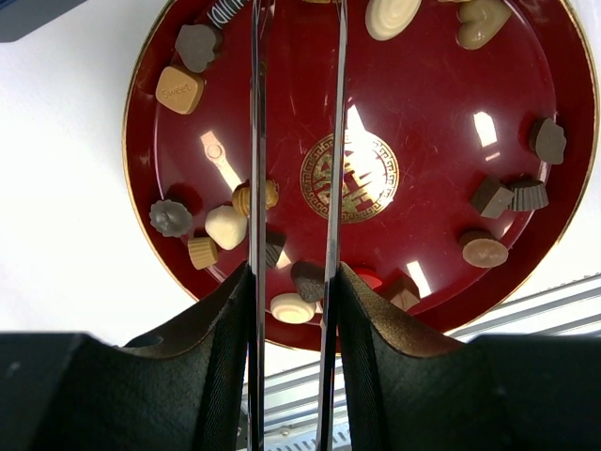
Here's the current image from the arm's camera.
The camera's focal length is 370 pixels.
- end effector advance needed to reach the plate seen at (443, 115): 12.8cm
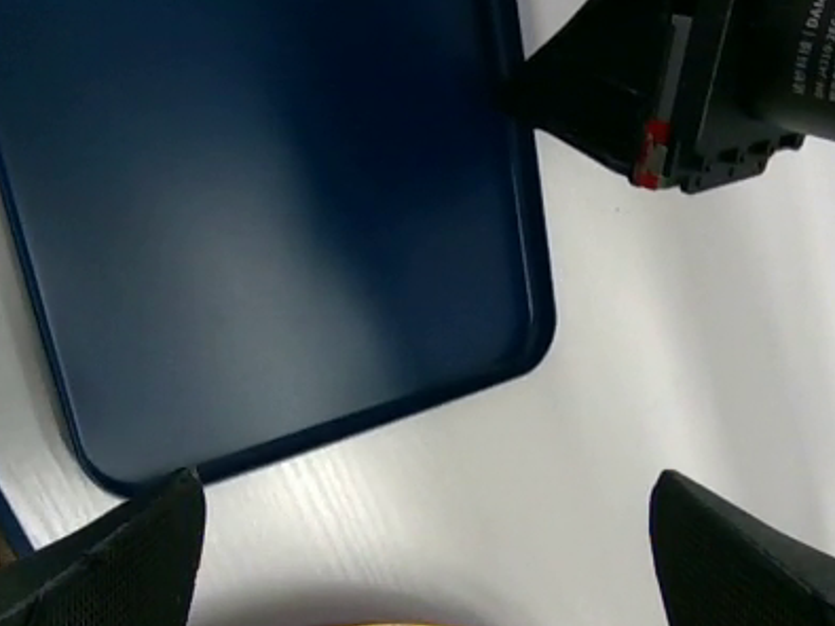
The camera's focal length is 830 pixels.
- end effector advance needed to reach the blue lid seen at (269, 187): 14.3cm
